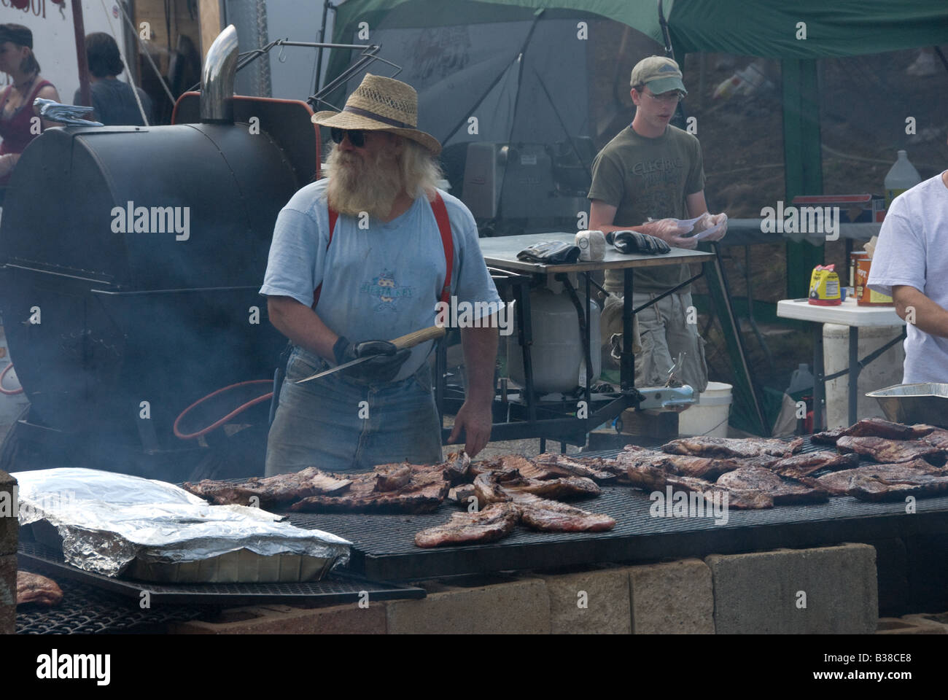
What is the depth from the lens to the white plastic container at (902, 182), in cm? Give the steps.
Edge pixels: (885, 205), (920, 176)
Actual size across the line of sight ≈ 28.9 cm
Size in the image = √((920 - 885)² + (205 - 176)²) = 45 px
Focal length ≈ 1180 px
Distance from the camera = focal length × actual size / size in the image = 1180 × 28.9 / 45 = 757.8 cm
